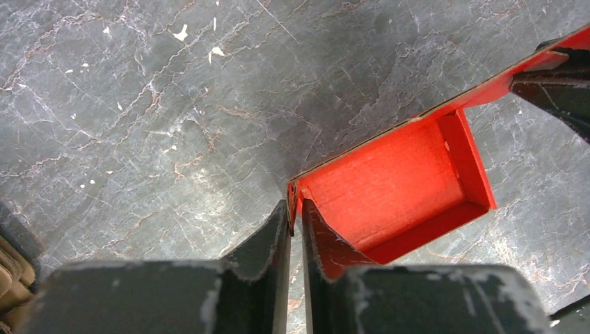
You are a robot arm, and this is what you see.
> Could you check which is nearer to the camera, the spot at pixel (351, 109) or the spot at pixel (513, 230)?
The spot at pixel (351, 109)
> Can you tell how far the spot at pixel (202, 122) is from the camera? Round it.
21 centimeters
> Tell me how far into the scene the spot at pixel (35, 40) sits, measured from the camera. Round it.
19 centimeters
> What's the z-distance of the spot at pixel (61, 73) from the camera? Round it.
19 centimeters
